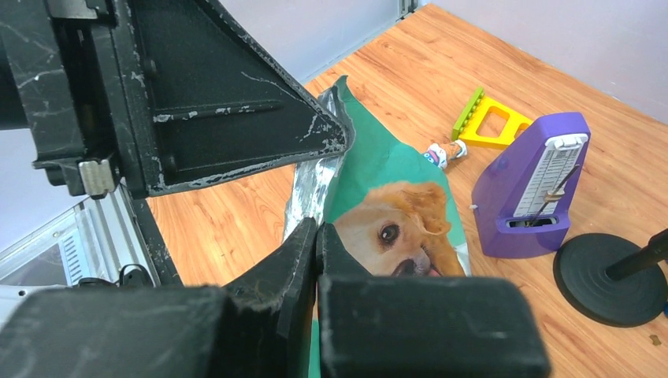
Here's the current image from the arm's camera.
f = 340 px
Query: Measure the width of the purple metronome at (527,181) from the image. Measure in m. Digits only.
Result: 0.101
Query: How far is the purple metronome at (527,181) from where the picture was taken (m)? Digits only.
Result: 0.342
